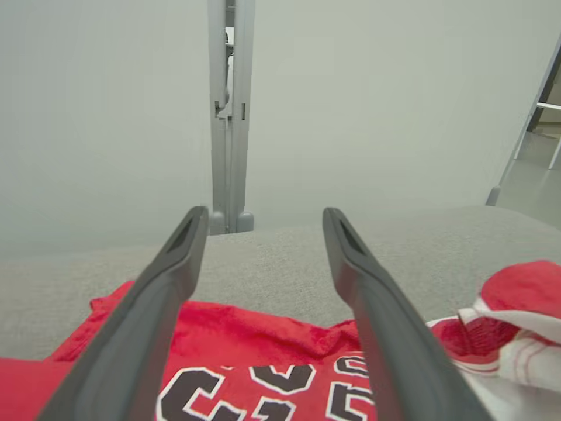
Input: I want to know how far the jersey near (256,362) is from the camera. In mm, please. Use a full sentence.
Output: Measured from the camera, the jersey near (256,362) is 210 mm away.
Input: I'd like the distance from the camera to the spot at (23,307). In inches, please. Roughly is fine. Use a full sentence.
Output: In this image, the depth of the spot at (23,307) is roughly 9 in.
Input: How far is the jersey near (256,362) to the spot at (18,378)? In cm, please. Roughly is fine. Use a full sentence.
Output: The distance from the jersey near (256,362) to the spot at (18,378) is 15 cm.
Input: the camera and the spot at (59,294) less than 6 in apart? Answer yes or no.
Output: no
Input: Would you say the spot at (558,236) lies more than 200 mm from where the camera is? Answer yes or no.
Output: yes
